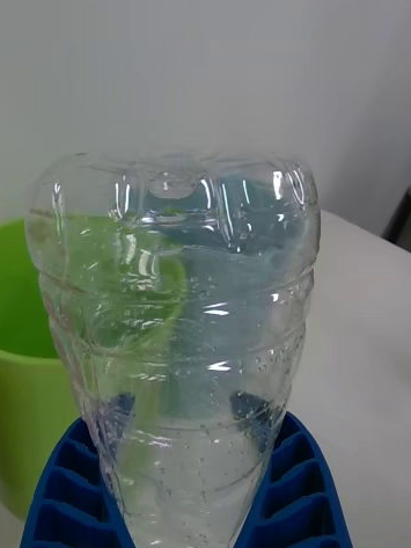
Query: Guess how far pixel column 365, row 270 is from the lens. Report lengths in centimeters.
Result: ~78.6 centimeters
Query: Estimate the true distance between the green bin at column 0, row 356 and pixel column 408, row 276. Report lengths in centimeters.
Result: ~71.5 centimeters
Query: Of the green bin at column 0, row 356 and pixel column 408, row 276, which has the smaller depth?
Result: the green bin at column 0, row 356
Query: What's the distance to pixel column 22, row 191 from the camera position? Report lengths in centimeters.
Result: ~41.7 centimeters
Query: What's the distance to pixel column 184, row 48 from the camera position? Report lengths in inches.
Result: ~18.6 inches
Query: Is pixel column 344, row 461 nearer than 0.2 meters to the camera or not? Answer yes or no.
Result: no
